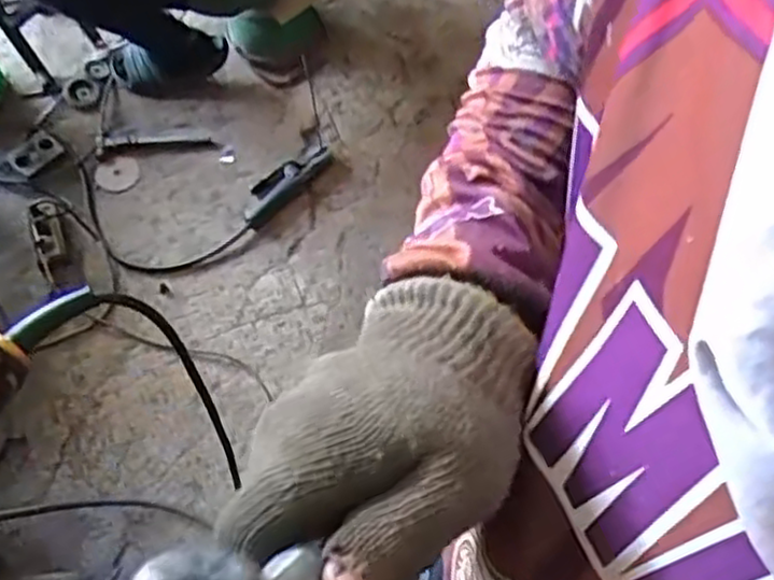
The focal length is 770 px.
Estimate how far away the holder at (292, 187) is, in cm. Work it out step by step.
Endpoints: (244, 219), (328, 146)
Physical size ≈ 22.9 cm
Size in the image = √((328 − 244)² + (219 − 146)²) = 111 px
Distance = focal length × physical size ÷ size in the image = 770 × 22.9 ÷ 111 = 158.9 cm
